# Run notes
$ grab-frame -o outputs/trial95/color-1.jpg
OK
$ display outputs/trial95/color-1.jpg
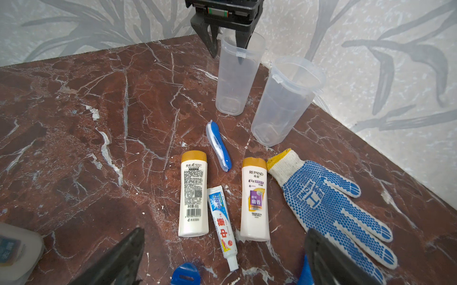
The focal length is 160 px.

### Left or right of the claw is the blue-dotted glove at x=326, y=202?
Right.

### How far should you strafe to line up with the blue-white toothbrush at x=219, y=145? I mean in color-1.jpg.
Left 0.009 m.

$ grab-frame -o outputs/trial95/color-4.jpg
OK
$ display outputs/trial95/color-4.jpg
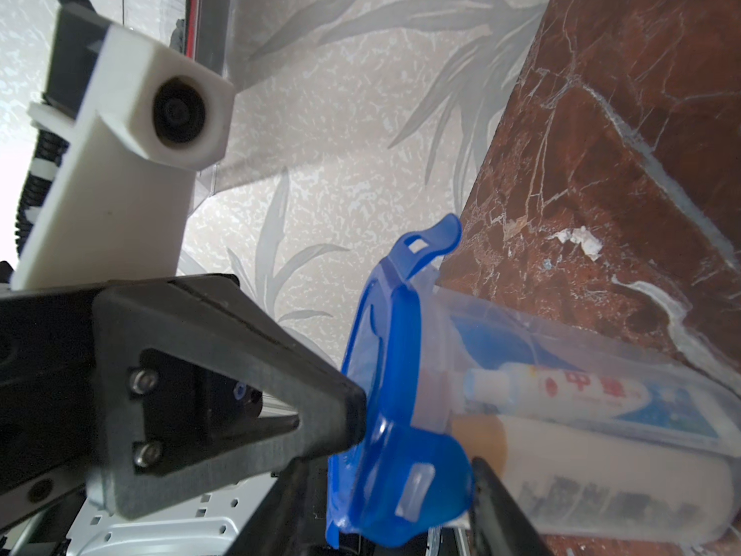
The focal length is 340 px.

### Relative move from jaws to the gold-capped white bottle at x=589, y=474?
Right 0.064 m, down 0.010 m and forward 0.006 m.

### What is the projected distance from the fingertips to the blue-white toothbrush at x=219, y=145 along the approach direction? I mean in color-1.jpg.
0.201 m.

